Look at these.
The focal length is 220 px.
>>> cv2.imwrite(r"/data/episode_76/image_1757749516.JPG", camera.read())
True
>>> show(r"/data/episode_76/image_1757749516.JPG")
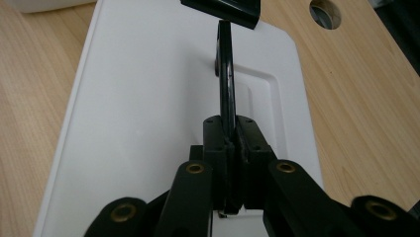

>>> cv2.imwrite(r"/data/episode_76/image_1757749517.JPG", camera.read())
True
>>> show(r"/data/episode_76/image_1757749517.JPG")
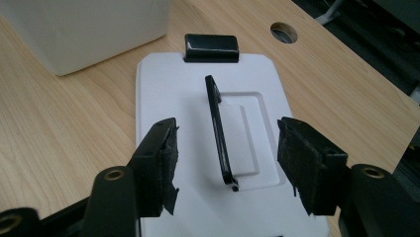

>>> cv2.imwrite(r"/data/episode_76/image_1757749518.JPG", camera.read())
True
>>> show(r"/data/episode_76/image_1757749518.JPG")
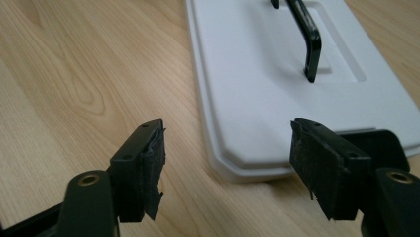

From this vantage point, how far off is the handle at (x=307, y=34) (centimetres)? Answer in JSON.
{"result_cm": 14.6}
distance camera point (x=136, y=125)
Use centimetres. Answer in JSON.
{"result_cm": 16.7}
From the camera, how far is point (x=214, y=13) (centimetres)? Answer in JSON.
{"result_cm": 20.2}
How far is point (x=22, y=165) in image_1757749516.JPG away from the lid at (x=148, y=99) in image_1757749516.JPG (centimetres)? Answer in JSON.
{"result_cm": 10.8}
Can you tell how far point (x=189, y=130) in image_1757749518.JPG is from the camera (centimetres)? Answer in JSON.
{"result_cm": 17.2}
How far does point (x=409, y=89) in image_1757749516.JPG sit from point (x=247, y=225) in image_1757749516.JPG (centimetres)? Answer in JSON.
{"result_cm": 29.1}
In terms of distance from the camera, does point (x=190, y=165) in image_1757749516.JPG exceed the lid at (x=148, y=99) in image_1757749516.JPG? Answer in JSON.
{"result": false}
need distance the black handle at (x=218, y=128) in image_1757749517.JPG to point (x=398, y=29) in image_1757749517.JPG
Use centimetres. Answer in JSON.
{"result_cm": 196.5}
